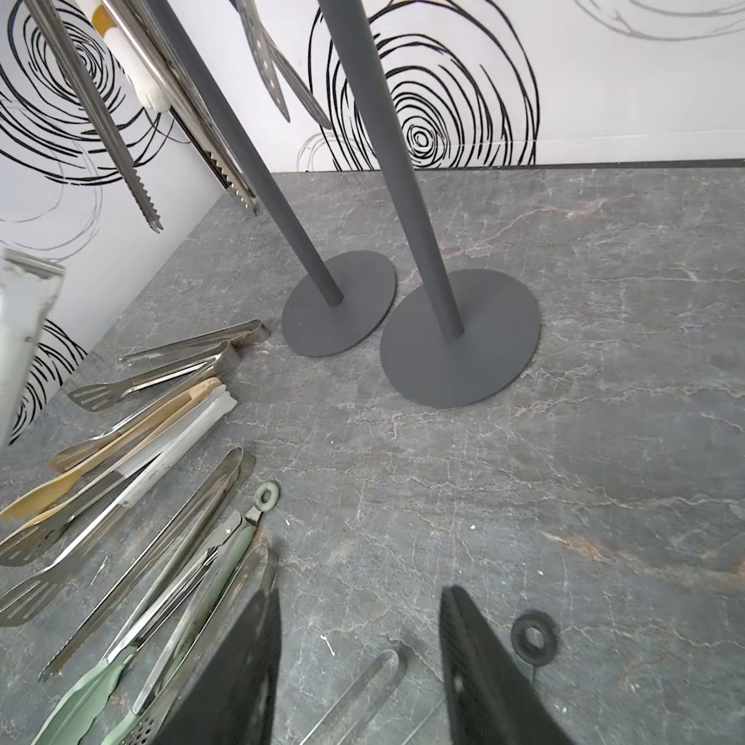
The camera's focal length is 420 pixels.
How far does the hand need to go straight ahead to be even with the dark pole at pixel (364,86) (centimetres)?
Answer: roughly 19.2 centimetres
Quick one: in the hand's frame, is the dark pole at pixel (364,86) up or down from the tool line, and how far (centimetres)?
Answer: up by 11.4 centimetres
